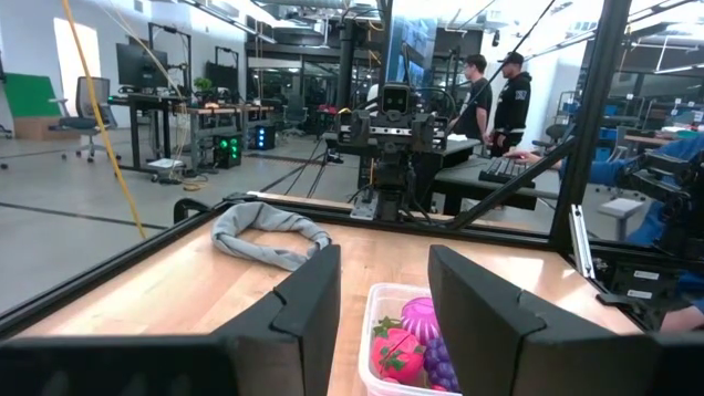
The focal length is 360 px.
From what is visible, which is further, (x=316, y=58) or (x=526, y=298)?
(x=316, y=58)

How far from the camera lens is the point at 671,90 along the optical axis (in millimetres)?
3777

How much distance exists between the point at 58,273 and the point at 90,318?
2161 mm

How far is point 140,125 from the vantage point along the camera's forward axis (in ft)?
13.327

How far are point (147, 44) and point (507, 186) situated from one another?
4.772 meters

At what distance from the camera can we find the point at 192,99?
3894 mm

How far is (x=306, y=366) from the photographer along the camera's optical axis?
2.42 inches

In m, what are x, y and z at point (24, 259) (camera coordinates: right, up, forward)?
(-1.994, -0.375, 2.173)

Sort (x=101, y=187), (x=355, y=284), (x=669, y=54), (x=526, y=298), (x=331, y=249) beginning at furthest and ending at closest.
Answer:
(x=669, y=54) > (x=101, y=187) > (x=355, y=284) > (x=331, y=249) > (x=526, y=298)

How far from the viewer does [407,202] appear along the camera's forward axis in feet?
2.587

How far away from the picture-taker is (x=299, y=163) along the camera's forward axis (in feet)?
15.361

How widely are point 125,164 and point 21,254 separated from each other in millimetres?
1980

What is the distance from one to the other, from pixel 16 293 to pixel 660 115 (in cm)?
563.8

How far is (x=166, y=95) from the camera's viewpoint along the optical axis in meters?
3.722

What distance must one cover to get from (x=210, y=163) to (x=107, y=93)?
1.369 meters

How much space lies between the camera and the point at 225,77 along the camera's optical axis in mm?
4732

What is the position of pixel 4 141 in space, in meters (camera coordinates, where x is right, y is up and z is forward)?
(-4.240, 0.695, 4.377)

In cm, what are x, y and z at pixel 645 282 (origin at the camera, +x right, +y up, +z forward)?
(57.3, -16.5, 68.5)

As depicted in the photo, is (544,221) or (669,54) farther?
(669,54)

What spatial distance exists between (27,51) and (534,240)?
5765mm

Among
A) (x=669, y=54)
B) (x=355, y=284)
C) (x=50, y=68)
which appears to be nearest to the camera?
(x=355, y=284)

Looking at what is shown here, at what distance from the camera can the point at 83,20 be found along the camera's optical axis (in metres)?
4.131

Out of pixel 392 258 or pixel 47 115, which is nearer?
pixel 392 258
